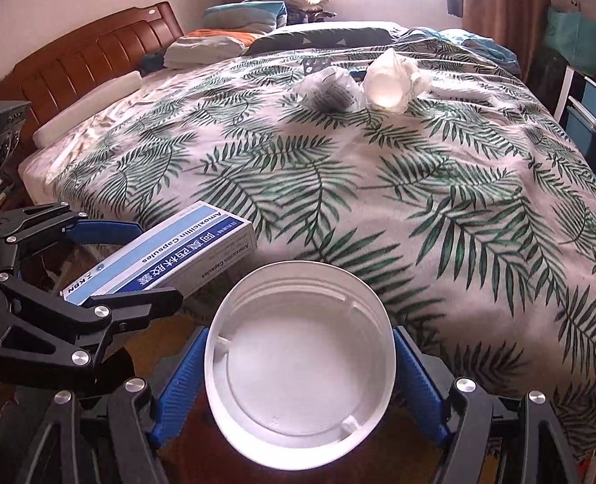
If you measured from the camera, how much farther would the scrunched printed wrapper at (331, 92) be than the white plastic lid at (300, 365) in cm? 21.7
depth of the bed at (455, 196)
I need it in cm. 21.3
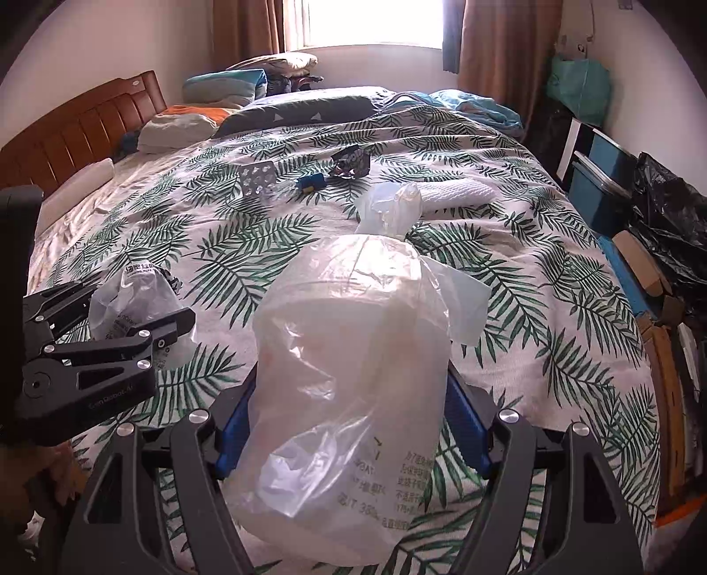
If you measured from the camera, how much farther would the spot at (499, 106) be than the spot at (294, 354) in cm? 62.3
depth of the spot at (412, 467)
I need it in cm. 7.7
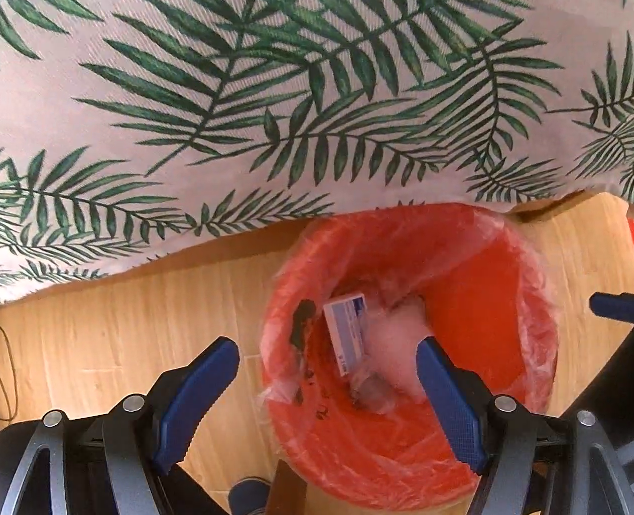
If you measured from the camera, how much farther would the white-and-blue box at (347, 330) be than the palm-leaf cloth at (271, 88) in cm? 34.0
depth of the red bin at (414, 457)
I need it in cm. 27.1
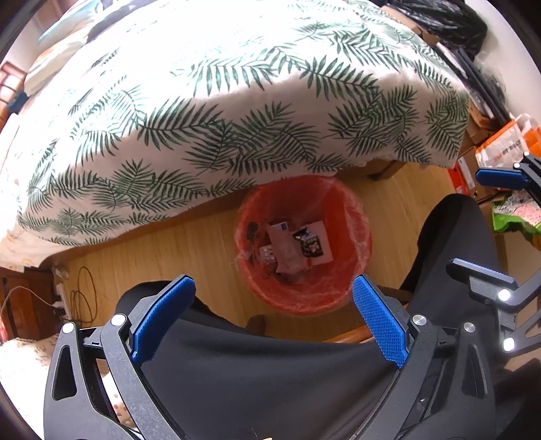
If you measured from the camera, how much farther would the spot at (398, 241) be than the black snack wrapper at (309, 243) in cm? 9.1
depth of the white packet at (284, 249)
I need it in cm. 60.3
